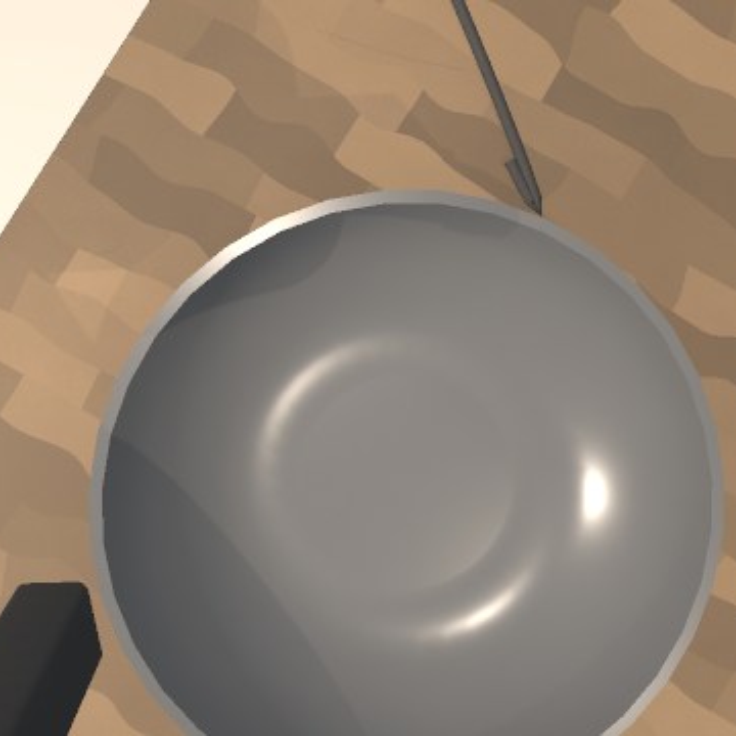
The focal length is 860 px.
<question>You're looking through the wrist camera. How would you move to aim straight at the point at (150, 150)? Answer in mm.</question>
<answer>Left: 77 mm, up: 22 mm</answer>
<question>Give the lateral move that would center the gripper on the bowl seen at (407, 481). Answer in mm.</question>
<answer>Left: 8 mm</answer>
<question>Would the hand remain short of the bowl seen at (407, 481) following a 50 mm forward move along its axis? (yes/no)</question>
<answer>Yes</answer>
